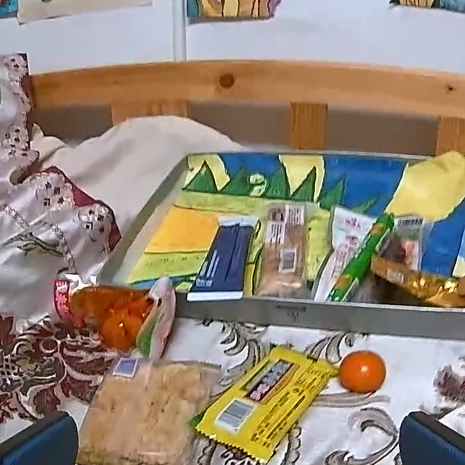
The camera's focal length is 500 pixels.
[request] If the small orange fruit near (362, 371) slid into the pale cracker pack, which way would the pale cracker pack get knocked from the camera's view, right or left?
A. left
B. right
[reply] A.
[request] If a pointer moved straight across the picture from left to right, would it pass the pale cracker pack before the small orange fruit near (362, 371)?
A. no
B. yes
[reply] B.
